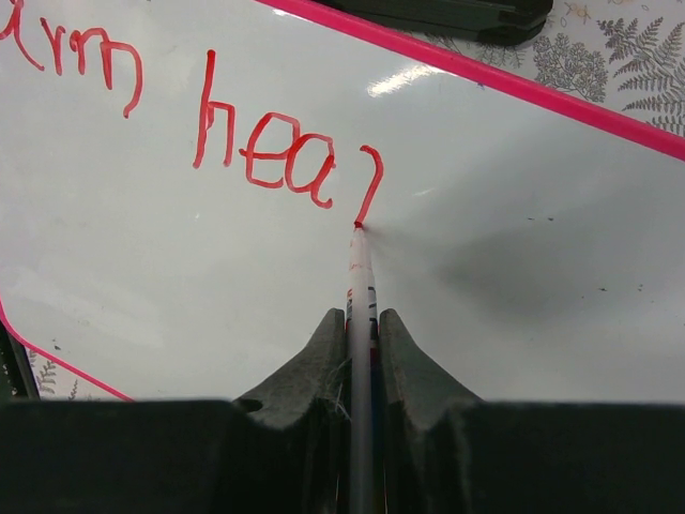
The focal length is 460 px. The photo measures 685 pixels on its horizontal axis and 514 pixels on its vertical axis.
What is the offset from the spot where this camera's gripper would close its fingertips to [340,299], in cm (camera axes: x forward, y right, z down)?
(6.6, -0.7, 0.0)

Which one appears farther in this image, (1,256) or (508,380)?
(1,256)

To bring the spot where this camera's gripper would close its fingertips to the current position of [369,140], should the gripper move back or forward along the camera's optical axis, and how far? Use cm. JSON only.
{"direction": "forward", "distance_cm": 2.5}

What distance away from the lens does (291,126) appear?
0.602 ft

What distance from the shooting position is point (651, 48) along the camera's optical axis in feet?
1.236

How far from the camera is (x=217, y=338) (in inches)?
10.67

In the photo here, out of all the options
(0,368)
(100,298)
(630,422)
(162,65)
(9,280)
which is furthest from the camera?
(0,368)

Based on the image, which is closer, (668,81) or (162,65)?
(162,65)

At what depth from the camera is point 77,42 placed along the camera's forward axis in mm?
205

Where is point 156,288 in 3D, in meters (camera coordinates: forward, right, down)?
(0.268, -0.105, 0.018)

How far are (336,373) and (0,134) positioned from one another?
25.9cm

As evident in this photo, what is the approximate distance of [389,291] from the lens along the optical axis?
0.664ft

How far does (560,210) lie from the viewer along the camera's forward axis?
0.158m

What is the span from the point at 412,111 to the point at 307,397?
117 millimetres

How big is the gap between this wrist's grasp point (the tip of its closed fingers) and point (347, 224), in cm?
5.7

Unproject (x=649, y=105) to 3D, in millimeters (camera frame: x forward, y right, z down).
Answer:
(370, 254, -126)

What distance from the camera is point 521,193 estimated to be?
0.161m

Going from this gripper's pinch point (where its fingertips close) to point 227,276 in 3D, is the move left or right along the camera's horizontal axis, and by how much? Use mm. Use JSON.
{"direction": "left", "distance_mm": 65}

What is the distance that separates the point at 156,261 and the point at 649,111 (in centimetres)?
39.2

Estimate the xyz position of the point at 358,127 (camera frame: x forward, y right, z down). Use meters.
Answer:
(0.173, 0.006, -0.048)

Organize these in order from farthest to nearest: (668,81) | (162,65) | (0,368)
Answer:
(0,368) > (668,81) > (162,65)

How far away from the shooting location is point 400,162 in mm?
173

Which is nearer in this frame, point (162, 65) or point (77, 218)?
point (162, 65)

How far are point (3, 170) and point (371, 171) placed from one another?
22.1cm

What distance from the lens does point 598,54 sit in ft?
1.251

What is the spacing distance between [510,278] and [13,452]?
0.557ft

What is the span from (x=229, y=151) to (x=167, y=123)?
32mm
